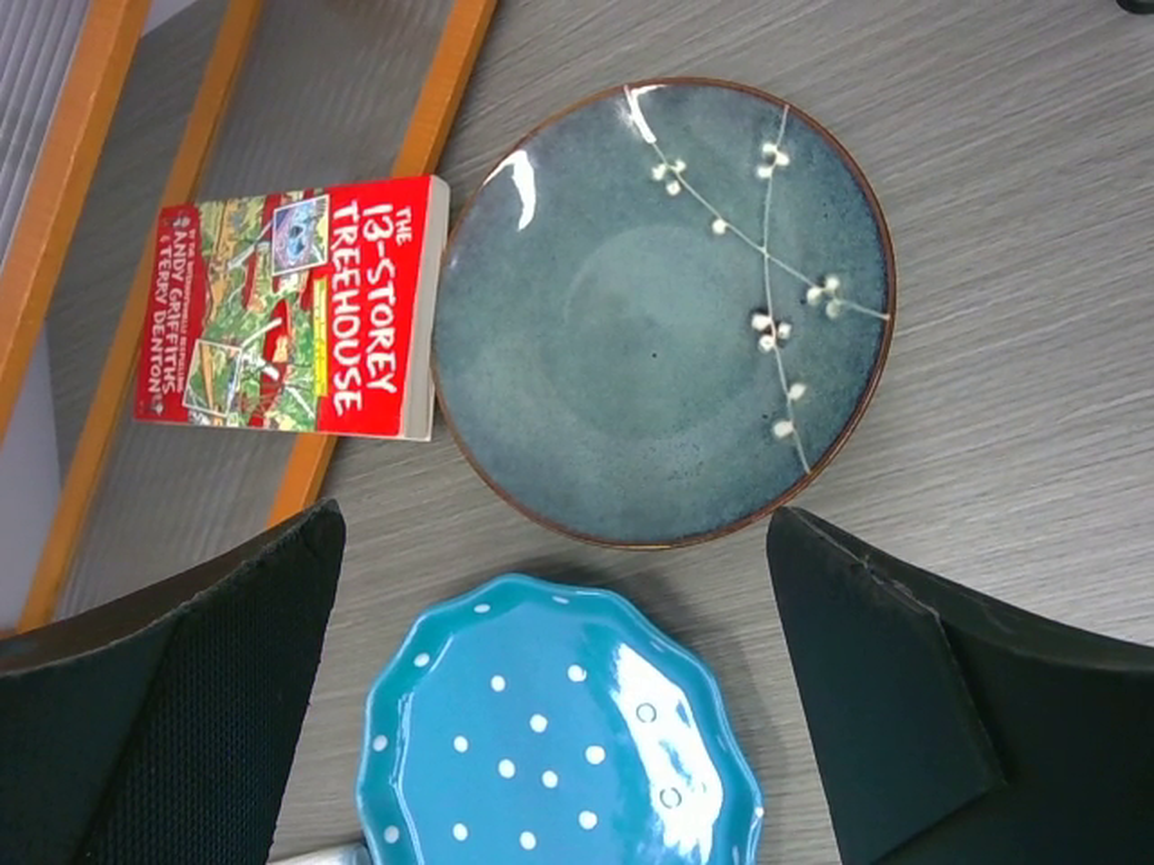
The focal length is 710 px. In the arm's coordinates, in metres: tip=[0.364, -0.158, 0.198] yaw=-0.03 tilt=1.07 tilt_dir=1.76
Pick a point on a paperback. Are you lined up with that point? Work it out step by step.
Paperback: at (298, 307)
Spot straight below the gripper: (708, 533)
Offset right in the picture ≈ -0.205 m
Offset up in the picture ≈ 0.118 m
Picture right, in the arm's axes = (cos(yaw), sin(yaw)) = (cos(-0.03), sin(-0.03)) = (1.000, -0.030)
Picture up, in the arm's axes = (-sin(yaw), cos(yaw)) = (0.030, 1.000)
Move = offset right · picture right + offset up · picture up = -0.205 · (1.000, -0.030) + 0.118 · (0.030, 1.000) = (-0.201, 0.124) m
Goal = tip + move = (0.364, -0.158) + (-0.201, 0.124) = (0.163, -0.034) m
Length of the move = √((-0.201)² + 0.124²) = 0.236 m
Lined up (within 0.02 m)? 0.236 ≥ 0.02, so no
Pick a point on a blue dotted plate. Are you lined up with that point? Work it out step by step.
Blue dotted plate: at (559, 739)
Spot straight below the gripper: (708, 533)
Offset right in the picture ≈ -0.076 m
Offset up in the picture ≈ -0.093 m
Picture right, in the arm's axes = (cos(yaw), sin(yaw)) = (cos(-0.03), sin(-0.03)) = (1.000, -0.030)
Picture up, in the arm's axes = (-sin(yaw), cos(yaw)) = (0.030, 1.000)
Move = offset right · picture right + offset up · picture up = -0.076 · (1.000, -0.030) + (-0.093) · (0.030, 1.000) = (-0.079, -0.091) m
Goal = tip + move = (0.364, -0.158) + (-0.079, -0.091) = (0.285, -0.249) m
Length of the move = √((-0.079)² + (-0.091)²) = 0.121 m
Lined up (within 0.02 m)? 0.121 ≥ 0.02, so no
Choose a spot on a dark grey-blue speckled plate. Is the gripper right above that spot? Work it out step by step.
Dark grey-blue speckled plate: at (659, 307)
Spot straight below the gripper: (708, 533)
Offset right in the picture ≈ -0.022 m
Offset up in the picture ≈ 0.105 m
Picture right, in the arm's axes = (cos(yaw), sin(yaw)) = (cos(-0.03), sin(-0.03)) = (1.000, -0.030)
Picture up, in the arm's axes = (-sin(yaw), cos(yaw)) = (0.030, 1.000)
Move = offset right · picture right + offset up · picture up = -0.022 · (1.000, -0.030) + 0.105 · (0.030, 1.000) = (-0.019, 0.106) m
Goal = tip + move = (0.364, -0.158) + (-0.019, 0.106) = (0.345, -0.052) m
Length of the move = √((-0.019)² + 0.106²) = 0.108 m
Lined up (within 0.02 m)? 0.108 ≥ 0.02, so no
